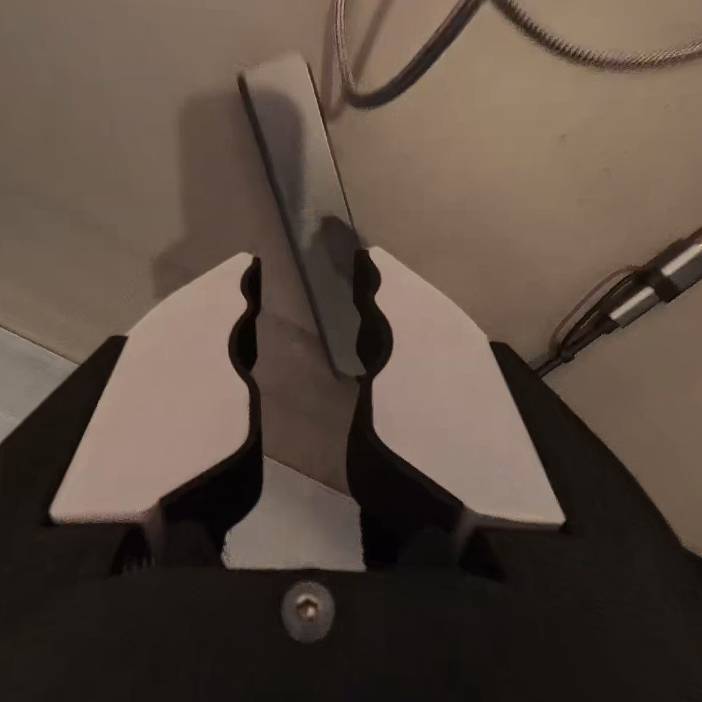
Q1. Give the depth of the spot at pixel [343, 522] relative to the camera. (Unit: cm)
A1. 25.0 cm

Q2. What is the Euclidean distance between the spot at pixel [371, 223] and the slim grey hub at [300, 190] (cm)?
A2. 3.3 cm

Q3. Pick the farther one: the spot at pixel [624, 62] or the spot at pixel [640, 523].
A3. the spot at pixel [624, 62]

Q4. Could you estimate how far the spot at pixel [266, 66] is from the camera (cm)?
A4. 15.8 cm

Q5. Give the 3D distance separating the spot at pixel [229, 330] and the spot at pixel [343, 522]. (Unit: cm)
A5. 18.1 cm

